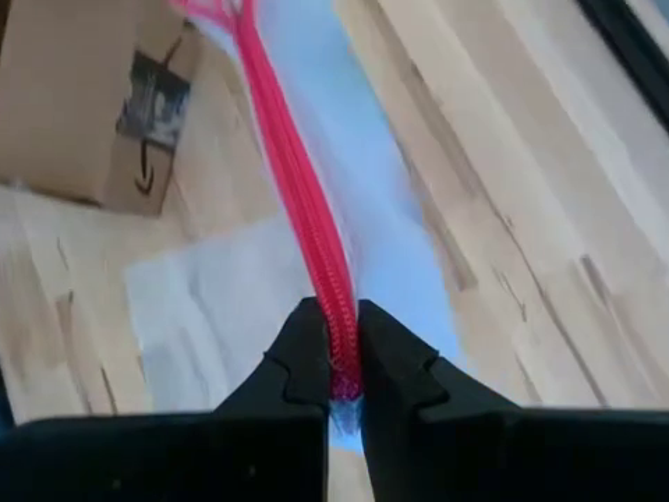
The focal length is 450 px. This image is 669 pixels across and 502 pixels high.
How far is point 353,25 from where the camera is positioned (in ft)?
1.49

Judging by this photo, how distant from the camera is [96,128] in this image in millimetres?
380

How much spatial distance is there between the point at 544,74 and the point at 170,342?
0.44 meters

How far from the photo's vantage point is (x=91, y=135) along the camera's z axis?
379 millimetres

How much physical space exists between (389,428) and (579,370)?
0.37 m

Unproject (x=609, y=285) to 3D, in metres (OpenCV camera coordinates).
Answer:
(0.224, 0.028, 0.386)

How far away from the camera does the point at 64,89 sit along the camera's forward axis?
0.37m

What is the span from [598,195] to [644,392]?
0.16m

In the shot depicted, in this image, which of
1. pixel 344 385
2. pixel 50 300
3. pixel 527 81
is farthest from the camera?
pixel 50 300

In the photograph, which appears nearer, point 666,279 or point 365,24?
point 666,279

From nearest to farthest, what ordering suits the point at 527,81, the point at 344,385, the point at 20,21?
the point at 344,385 < the point at 20,21 < the point at 527,81

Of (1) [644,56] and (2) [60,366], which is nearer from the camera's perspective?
(1) [644,56]

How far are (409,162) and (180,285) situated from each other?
26.6 cm

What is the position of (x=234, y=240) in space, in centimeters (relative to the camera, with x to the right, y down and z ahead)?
(-10.4, -1.1, 46.1)

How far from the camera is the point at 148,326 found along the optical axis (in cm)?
47.3

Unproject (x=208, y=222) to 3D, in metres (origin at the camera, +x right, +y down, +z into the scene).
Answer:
(-0.134, -0.030, 0.469)

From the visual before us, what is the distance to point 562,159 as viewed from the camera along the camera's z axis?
402 mm

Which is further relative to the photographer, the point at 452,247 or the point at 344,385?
the point at 452,247

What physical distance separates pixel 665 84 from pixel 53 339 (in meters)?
0.65

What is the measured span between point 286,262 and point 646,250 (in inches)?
12.07

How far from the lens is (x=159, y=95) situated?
1.423ft

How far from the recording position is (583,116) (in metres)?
0.40

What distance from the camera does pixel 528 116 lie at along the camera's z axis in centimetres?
41.1
